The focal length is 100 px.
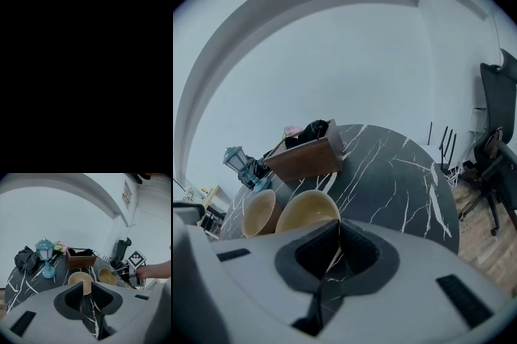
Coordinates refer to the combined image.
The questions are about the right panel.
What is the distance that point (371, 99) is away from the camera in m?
0.452

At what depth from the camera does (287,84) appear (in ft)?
1.171

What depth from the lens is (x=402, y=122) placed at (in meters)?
0.545

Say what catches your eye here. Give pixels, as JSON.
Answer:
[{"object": "office chair", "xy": [502, 151]}]

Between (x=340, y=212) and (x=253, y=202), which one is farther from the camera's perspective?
(x=253, y=202)

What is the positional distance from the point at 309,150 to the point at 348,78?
44.2cm

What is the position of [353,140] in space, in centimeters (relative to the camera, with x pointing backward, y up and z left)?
(-34.2, 10.9, -3.2)

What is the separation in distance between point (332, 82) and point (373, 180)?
1.617ft

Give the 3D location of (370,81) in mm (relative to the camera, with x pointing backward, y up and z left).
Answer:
(-392, 442, -128)

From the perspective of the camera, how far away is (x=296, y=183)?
0.893ft

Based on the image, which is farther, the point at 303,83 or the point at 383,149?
the point at 303,83

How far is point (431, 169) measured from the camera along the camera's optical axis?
17.8cm

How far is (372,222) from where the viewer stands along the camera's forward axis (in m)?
0.150

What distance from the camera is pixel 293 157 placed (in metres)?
0.223

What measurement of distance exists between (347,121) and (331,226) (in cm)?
54.6

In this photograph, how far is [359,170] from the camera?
0.238 meters

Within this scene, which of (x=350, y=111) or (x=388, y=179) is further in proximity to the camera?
(x=350, y=111)

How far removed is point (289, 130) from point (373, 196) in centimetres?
44.9
